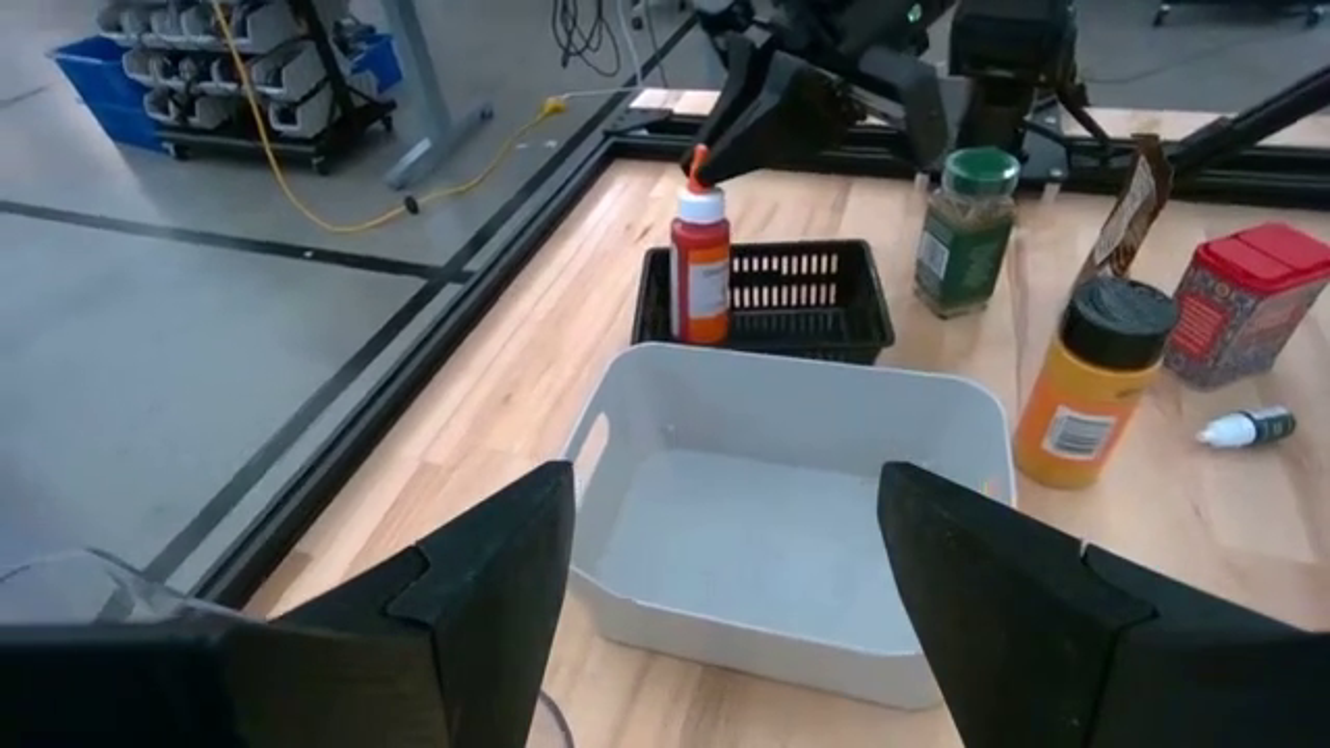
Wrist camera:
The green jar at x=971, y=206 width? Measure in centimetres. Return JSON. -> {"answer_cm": 5.3}
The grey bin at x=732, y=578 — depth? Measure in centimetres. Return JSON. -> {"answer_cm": 34.6}
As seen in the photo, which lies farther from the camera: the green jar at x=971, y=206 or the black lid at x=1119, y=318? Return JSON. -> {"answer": "green jar"}
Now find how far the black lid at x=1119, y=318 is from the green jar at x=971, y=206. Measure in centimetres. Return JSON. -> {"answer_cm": 15.0}
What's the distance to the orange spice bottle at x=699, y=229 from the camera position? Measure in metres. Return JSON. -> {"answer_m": 0.371}
